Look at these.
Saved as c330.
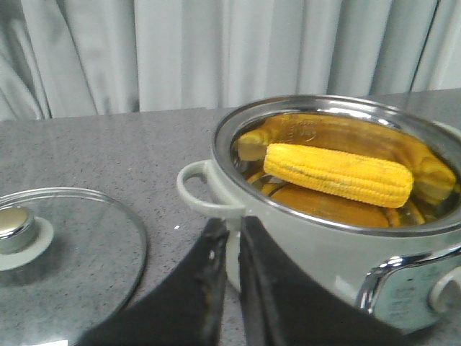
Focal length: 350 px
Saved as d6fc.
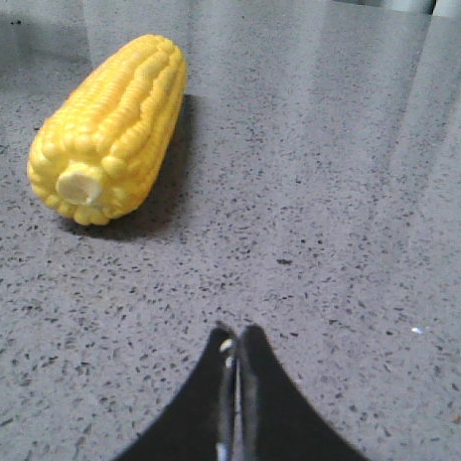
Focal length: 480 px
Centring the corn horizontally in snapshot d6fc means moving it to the right.
